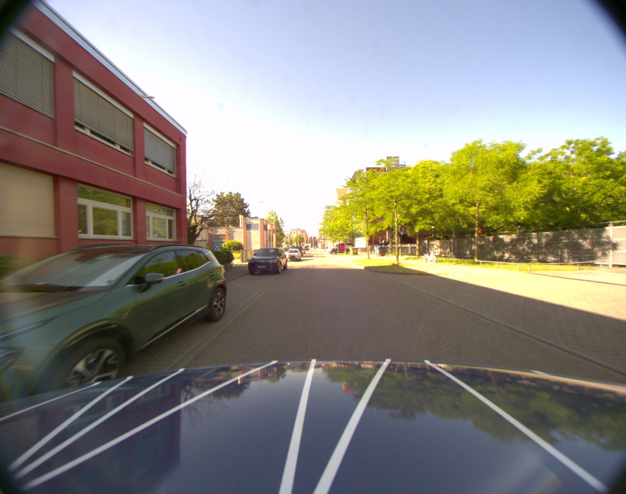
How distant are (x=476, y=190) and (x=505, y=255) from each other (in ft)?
32.5

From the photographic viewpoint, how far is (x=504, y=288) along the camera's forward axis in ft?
25.2

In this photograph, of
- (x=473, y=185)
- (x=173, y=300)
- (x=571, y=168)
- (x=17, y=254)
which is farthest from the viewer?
(x=571, y=168)

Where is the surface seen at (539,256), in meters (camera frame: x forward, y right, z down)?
(16.01, 16.39, 0.49)

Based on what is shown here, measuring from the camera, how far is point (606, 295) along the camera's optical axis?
6395mm

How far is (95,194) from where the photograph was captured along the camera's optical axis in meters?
8.25

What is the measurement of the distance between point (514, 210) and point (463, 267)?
13.6 ft

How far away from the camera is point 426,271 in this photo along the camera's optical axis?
11.8m

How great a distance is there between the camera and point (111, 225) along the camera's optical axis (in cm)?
1011

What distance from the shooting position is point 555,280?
9.01 m

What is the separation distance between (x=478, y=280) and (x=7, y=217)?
1569cm

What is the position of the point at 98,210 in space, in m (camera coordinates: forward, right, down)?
(8.39, -8.23, -1.49)

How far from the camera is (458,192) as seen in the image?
13183 millimetres

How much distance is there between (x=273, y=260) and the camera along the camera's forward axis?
41.8 feet

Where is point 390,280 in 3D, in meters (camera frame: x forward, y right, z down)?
(10.46, 3.63, 1.50)

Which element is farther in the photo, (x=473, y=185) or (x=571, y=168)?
(x=571, y=168)

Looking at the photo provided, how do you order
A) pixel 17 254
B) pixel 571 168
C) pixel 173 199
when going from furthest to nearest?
1. pixel 571 168
2. pixel 173 199
3. pixel 17 254

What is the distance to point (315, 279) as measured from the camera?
11.1 m

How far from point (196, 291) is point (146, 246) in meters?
9.05

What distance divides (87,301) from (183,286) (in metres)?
1.23

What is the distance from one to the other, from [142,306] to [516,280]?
12382mm

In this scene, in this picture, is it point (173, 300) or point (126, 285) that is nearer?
point (126, 285)
